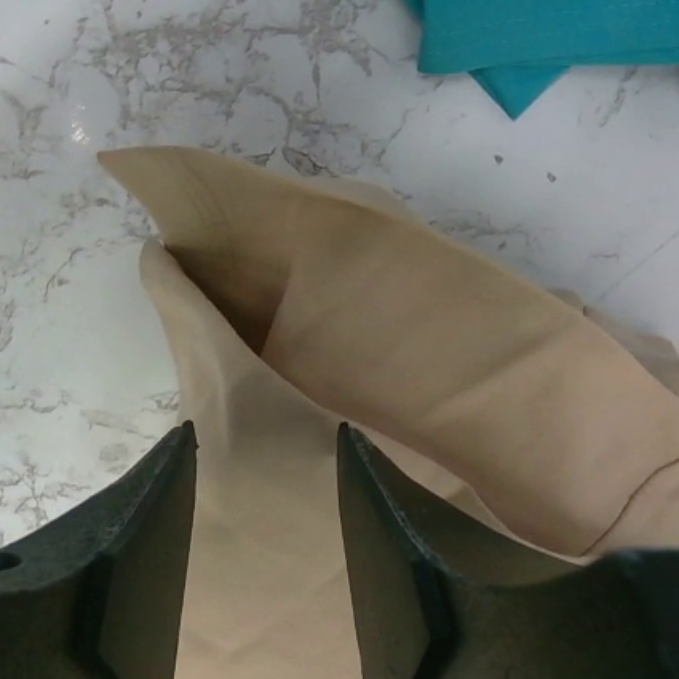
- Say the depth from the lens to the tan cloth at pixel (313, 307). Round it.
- 7 inches
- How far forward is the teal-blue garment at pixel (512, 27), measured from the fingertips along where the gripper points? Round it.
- 5 inches
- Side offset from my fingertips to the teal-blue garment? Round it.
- 3 inches right
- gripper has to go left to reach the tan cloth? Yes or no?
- no
